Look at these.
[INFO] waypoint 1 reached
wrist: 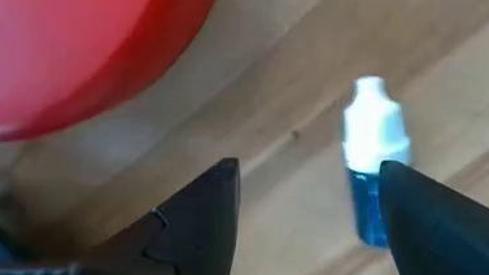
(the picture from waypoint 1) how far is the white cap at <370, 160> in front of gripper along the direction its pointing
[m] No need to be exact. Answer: 0.02 m
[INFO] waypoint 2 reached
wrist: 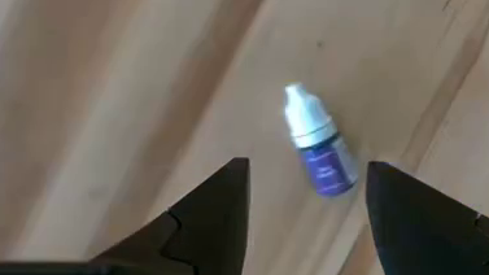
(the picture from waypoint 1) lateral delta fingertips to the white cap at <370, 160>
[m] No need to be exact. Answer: Right 0.02 m
